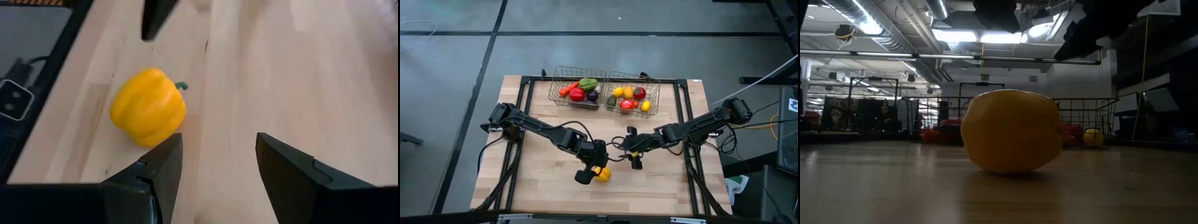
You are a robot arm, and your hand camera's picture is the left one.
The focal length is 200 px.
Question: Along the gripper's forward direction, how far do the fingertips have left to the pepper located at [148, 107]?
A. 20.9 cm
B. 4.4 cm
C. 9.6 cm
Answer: C

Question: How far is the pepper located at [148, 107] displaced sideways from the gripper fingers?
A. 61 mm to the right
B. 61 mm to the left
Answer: B

